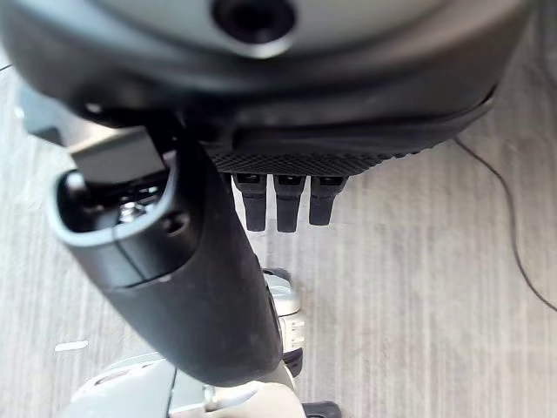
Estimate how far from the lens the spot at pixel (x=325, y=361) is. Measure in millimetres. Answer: 639
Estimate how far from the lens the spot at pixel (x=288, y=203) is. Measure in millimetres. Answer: 158
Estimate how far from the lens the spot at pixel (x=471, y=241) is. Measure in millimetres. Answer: 660
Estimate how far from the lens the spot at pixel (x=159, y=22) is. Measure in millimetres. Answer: 38
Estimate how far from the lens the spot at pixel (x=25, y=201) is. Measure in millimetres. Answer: 694
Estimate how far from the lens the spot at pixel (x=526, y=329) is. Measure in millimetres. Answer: 649
